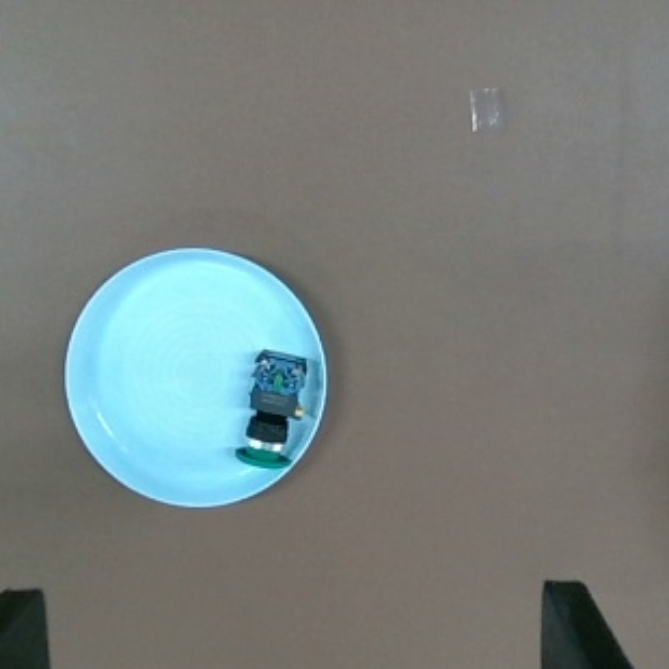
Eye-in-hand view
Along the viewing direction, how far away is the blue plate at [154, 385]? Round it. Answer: 60 cm.
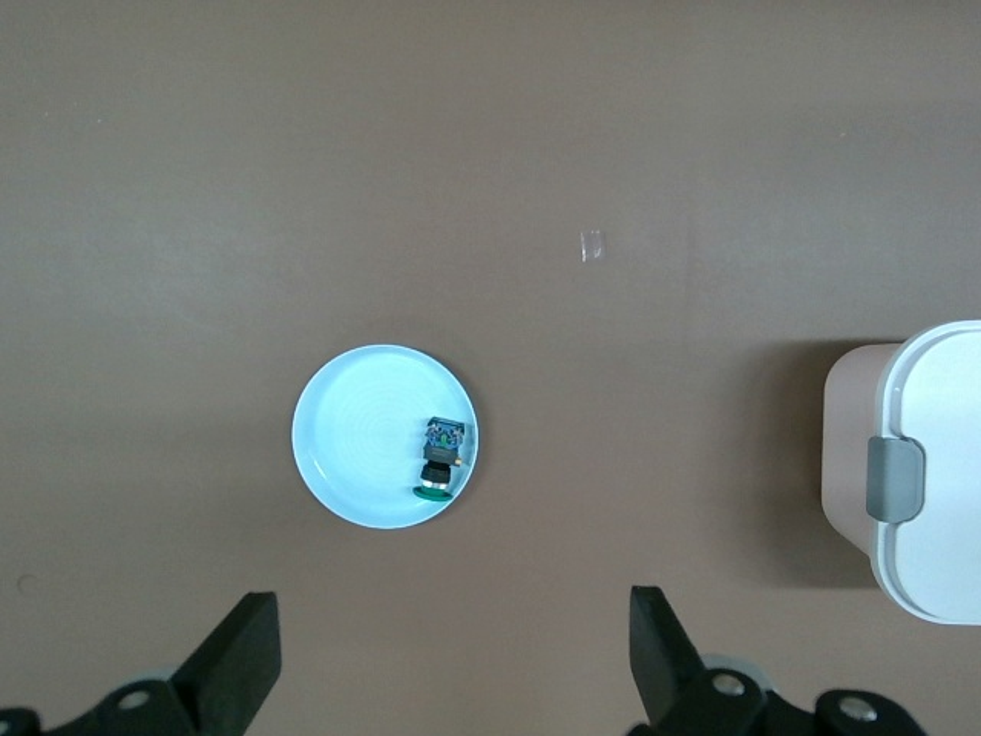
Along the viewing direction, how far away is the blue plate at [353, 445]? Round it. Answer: 60 cm.
